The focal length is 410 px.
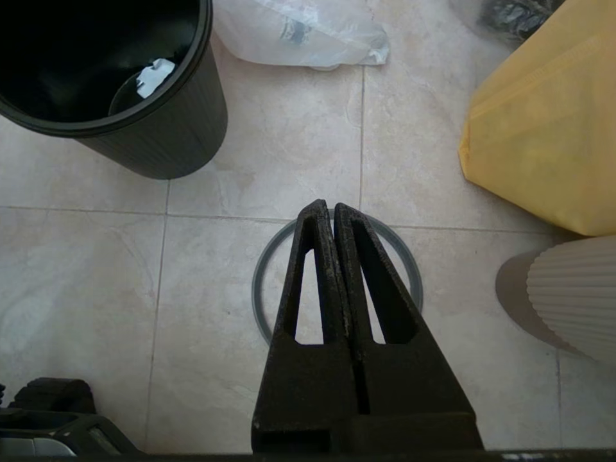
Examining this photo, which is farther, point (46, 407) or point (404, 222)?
point (404, 222)

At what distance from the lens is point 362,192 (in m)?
0.65

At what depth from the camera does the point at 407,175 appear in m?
0.66

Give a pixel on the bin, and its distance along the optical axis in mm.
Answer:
[86,83], 589 mm

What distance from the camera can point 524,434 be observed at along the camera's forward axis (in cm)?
60.8

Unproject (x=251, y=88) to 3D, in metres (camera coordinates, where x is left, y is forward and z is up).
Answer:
(0.095, 0.672, 0.234)

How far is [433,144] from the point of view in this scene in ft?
2.18

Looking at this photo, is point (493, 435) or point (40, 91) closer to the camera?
point (40, 91)

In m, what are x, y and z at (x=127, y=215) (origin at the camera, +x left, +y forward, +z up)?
(0.288, 0.643, 0.025)

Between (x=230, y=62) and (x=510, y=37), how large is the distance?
18.14 inches

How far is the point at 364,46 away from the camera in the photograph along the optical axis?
2.076 ft

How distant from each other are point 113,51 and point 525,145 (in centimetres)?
60.0

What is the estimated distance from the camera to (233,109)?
66.8 cm

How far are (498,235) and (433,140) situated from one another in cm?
18.1

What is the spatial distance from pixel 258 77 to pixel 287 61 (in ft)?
0.24

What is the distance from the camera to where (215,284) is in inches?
24.78

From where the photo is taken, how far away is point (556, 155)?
0.51 metres
